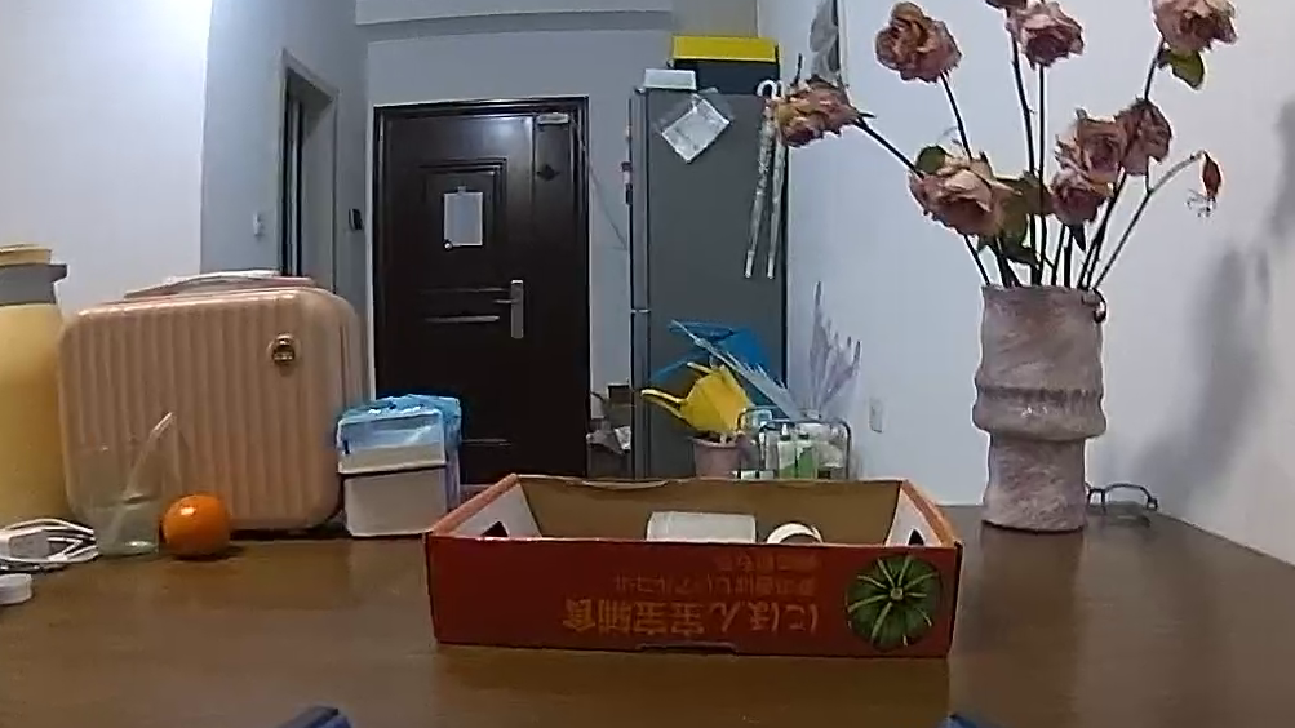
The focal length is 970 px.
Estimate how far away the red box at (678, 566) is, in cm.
59.4
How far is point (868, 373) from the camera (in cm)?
235.8
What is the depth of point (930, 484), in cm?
188.7
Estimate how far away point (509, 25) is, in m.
4.790
